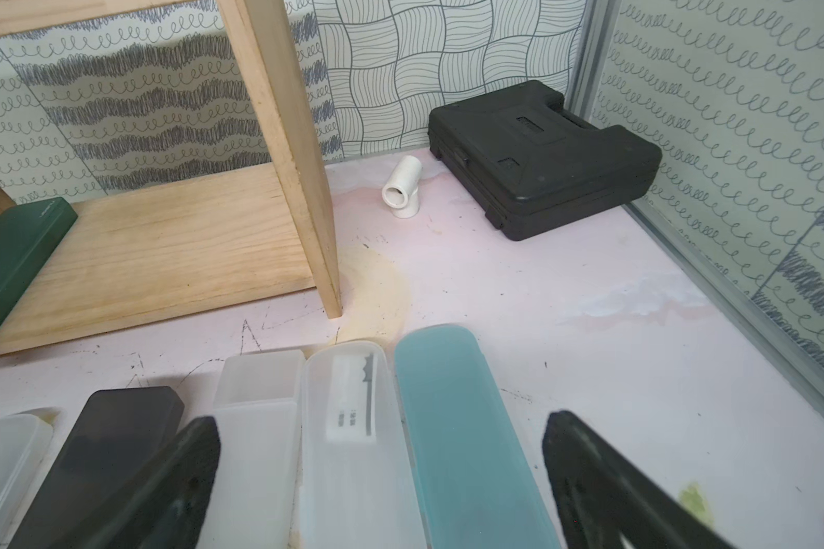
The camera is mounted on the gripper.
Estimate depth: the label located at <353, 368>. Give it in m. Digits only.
0.300
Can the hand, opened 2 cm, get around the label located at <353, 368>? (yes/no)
No
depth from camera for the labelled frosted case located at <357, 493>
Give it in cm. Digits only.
23.6
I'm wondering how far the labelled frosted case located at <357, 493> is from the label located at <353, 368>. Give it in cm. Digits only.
8.6
